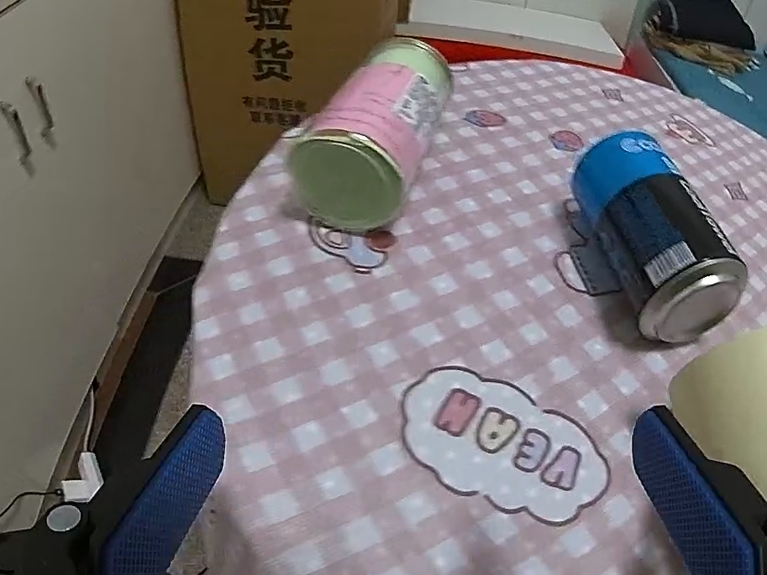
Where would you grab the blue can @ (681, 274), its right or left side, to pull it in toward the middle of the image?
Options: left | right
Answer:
left
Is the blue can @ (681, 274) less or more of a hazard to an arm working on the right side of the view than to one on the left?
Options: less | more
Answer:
more
